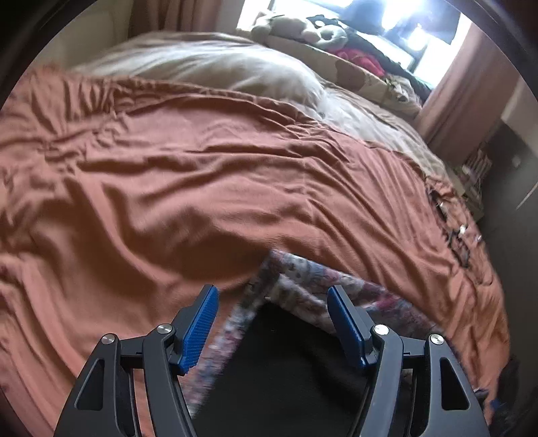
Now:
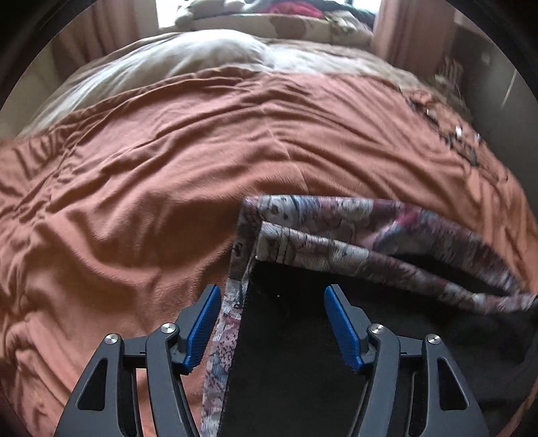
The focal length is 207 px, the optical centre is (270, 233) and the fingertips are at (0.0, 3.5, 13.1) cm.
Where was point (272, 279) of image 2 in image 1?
[274, 316]
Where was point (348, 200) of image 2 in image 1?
[346, 277]
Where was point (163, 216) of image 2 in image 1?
[200, 235]
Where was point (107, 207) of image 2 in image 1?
[148, 201]
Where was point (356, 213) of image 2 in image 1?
[349, 288]
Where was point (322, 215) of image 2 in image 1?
[323, 282]
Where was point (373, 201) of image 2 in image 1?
[365, 282]
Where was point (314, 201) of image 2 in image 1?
[322, 270]
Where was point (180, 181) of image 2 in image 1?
[221, 209]
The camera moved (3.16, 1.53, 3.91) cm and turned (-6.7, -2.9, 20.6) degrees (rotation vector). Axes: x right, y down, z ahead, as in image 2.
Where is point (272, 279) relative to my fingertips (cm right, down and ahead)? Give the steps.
Match in image 1: (274, 316)
Lens distortion: small
With the camera's turn undone = (274, 316) rotated by (6.7, 2.9, -20.6) degrees = (308, 282)
Parallax in x = 308 - 272 = 36 px
Pixels from centre = 308 - 270 = 38 px
Depth = (focal length · move right - pixels from centre · move ahead) / parallax = (207 · 3.16 - 38 · 3.91) / 36 = (654.12 - 148.58) / 36 = 505.54 / 36 = 14.0 cm
Right of the camera = (x - centre x) · depth / focal length = (272 - 270) · 14.0 / 207 = 0.1 cm
Down from the camera = (y - centre y) · depth / focal length = (279 - 233) · 14.0 / 207 = 3.1 cm
From the fingertips = (right, down, depth) - fingertips = (0.1, 3.1, 14.0) - (0.0, 3.5, 13.1) = (0.1, -0.4, 0.9) cm
Would the fingertips close on that exact spot? maybe
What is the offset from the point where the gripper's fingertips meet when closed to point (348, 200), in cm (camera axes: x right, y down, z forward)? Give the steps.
Match in image 1: (346, 277)
Lens distortion: too large to triangulate
Estimated depth ≈ 14.9 cm
Right of the camera ≈ 6.0 cm
Down from the camera ≈ -2.5 cm
From the fingertips = (right, down, depth) - fingertips = (6.0, -2.5, 14.9) - (0.0, 3.5, 13.1) = (6.0, -6.0, 1.8) cm
Would the fingertips close on that exact spot? no
